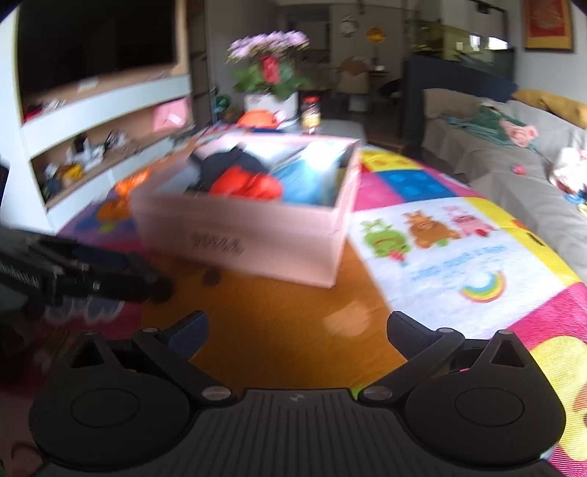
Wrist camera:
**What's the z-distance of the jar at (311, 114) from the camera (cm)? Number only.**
119.3

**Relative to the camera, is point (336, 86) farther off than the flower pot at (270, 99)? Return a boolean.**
True

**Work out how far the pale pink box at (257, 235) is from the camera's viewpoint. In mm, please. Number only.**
203

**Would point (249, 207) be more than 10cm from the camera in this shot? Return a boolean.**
True

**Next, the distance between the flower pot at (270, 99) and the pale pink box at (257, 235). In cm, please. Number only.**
112.8

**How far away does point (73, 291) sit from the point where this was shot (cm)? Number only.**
11.3

